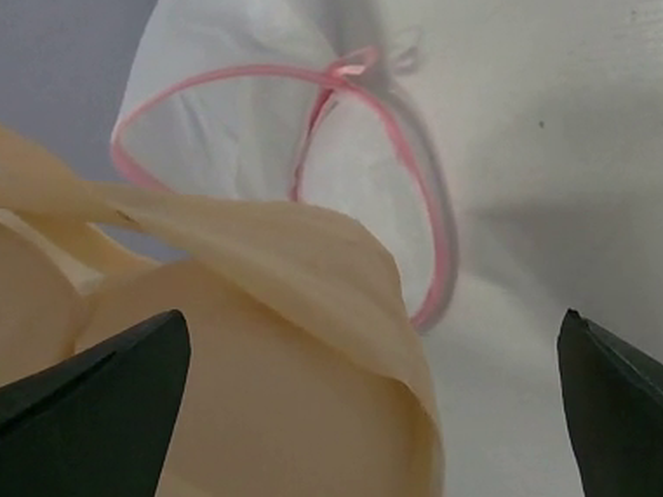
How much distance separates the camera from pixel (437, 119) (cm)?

Its depth is about 36.5cm.

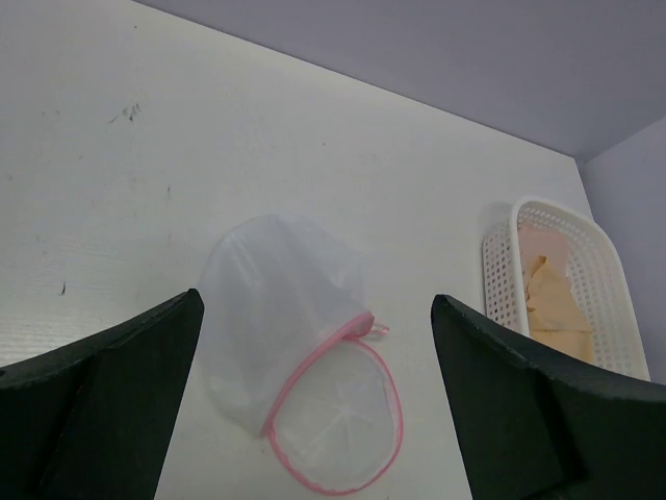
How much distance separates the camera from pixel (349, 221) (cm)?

Its depth is about 54.3cm.

